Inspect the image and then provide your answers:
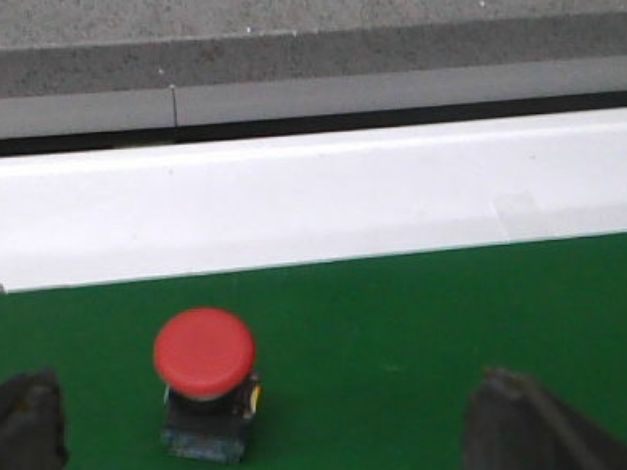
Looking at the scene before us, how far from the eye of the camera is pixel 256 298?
40.1 cm

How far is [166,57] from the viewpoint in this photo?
0.49m

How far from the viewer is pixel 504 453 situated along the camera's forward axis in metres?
0.10

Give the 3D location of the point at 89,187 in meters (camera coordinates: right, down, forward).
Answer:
(-0.152, -0.032, 0.527)

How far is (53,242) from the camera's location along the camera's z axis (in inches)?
19.51

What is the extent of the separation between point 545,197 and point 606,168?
0.06 meters

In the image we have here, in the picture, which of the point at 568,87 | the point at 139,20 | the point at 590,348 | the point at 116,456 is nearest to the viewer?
the point at 116,456

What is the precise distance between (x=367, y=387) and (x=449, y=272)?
0.08 m

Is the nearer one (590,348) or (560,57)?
(590,348)

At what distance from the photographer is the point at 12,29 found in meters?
0.48

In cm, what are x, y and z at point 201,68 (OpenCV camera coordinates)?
(-7.2, -10.7, 50.4)

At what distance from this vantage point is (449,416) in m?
0.37

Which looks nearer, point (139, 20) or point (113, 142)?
point (139, 20)

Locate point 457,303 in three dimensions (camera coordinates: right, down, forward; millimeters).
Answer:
(73, 35, 407)

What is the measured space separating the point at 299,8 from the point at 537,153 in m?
0.20

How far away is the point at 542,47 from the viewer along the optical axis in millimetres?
541

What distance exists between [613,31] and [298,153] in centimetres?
22.4

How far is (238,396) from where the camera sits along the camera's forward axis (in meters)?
0.33

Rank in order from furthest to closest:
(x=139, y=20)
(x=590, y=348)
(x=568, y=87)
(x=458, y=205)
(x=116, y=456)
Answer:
(x=568, y=87) → (x=458, y=205) → (x=139, y=20) → (x=590, y=348) → (x=116, y=456)

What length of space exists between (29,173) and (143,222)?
0.306 feet

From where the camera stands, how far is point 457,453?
0.36 m

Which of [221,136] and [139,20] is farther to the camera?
[221,136]

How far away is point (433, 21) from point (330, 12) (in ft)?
0.21
